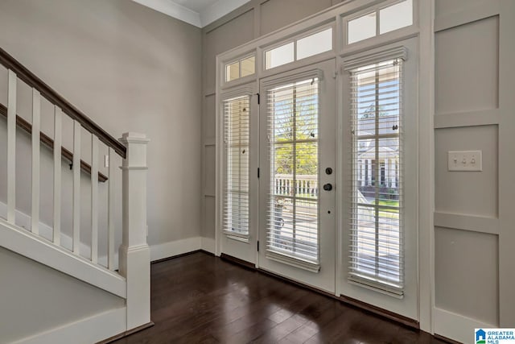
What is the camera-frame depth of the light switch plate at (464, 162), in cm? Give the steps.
Edge pixels: (447, 160), (482, 160)
Actual span parallel to the image plane ≈ 22.4 cm
Span in the image = 482 - 447 = 35 px
Focal length ≈ 280 px
Depth = focal length × actual span / span in the image = 280 × 22.4 / 35 = 179.2 cm
